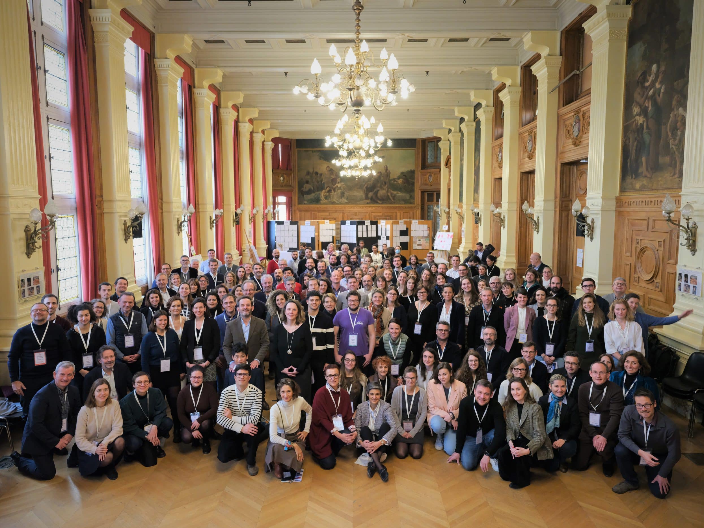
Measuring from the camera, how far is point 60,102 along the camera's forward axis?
7.75m

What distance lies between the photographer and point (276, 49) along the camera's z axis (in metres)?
13.2

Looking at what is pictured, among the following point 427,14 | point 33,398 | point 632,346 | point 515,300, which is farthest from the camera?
point 427,14

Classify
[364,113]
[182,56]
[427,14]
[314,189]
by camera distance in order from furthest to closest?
[314,189]
[364,113]
[182,56]
[427,14]

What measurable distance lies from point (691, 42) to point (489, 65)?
7.42 m

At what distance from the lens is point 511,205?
46.7 ft

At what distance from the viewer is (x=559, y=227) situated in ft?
37.7

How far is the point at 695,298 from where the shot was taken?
6.70 meters

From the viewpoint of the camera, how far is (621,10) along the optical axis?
27.5ft

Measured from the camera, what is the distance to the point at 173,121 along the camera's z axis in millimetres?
11639

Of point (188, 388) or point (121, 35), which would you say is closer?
point (188, 388)

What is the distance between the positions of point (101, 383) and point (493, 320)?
15.8 feet

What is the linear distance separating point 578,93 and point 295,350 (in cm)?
834

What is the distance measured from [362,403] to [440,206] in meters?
21.9

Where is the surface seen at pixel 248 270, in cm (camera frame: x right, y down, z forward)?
(-200, 13, 1025)

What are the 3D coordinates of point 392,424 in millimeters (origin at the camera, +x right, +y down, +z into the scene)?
(442, 1736, 5715)

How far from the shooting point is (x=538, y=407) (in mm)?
5407

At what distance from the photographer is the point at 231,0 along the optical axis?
10.5m

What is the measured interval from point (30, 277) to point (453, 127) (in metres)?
18.9

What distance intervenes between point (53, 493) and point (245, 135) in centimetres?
1664

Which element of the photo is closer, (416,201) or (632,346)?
(632,346)

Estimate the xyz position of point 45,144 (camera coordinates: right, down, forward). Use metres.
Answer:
(-4.27, -1.66, 7.36)

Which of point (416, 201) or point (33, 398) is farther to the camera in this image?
point (416, 201)
